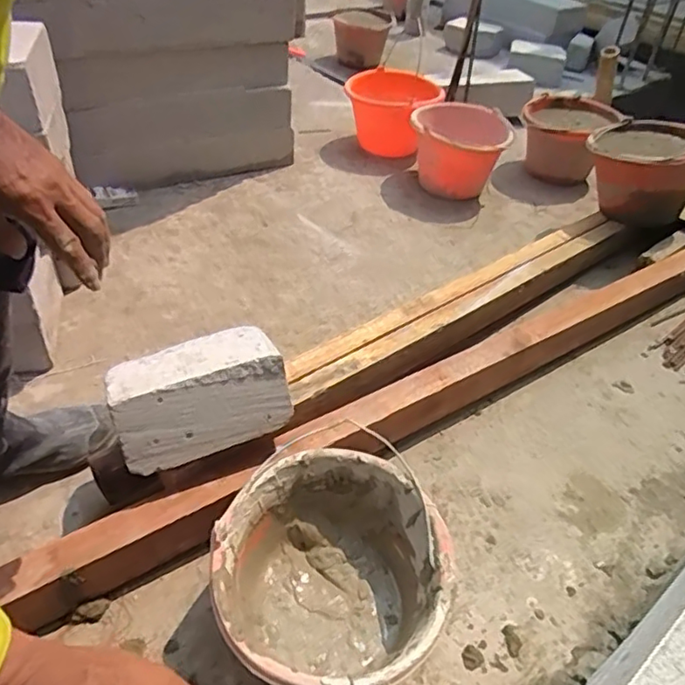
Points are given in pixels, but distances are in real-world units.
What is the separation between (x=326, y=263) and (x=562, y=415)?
562 mm

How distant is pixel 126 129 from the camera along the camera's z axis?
4.307 feet

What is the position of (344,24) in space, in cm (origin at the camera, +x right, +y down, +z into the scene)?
(0.9, -133.3, 250.9)

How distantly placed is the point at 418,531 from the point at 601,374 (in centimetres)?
57.7

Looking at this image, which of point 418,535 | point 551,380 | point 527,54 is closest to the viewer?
point 418,535

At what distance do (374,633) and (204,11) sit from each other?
1.26 m

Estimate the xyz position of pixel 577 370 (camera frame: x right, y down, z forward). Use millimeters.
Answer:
(418, 49, 1062)

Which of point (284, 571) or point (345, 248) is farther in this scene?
point (345, 248)

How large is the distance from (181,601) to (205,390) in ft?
0.83

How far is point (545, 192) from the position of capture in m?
1.64

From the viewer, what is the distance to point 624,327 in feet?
3.65

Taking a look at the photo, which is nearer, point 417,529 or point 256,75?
point 417,529

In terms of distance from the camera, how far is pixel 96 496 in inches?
30.85

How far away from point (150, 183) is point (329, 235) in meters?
0.45

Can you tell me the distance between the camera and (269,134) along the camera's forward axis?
153.5 centimetres

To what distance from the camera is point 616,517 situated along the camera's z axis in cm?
84.2

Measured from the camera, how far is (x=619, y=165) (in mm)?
1272

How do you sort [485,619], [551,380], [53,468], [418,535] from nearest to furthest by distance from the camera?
[418,535], [485,619], [53,468], [551,380]

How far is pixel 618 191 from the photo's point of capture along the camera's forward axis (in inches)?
51.29

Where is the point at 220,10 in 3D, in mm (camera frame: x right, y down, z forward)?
(-266, -727, 1307)

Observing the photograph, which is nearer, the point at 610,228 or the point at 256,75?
the point at 610,228

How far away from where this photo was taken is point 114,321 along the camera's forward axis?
41.86 inches

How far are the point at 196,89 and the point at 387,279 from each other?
64.3 cm
